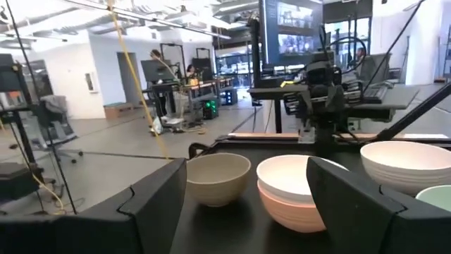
How far left or right of the fingertips is the white bowl located at (282, 169)?
Options: right by 3.9 in | left by 3.9 in
Answer:
right by 3.9 in
Question for the scene: gripper goes 20 in ahead in its facing direction — is the salmon-orange bowl located at (298, 216) still beyond it?
Options: Yes | No
Answer:
No
How far would my fingertips travel in a straight line to get to the light beige-grey bowl located at (218, 170)?
Options: 77.8 in | 8.1 in | 36.5 in | 17.2 in
Answer:
17.2 in
What's the along-axis gap between the gripper tips and the white bowl located at (282, 169)?
Options: 63.5 in | 11.8 in | 20.6 in | 36.2 in
Answer:
11.8 in
